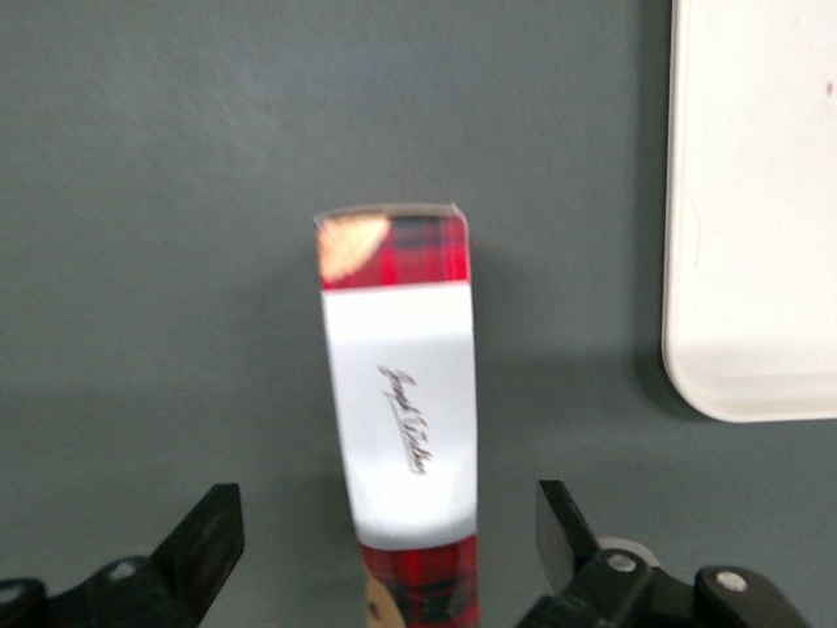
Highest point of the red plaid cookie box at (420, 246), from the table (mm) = 87
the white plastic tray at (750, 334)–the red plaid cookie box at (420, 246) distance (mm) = 169
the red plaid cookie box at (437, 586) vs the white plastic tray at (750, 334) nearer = red plaid cookie box
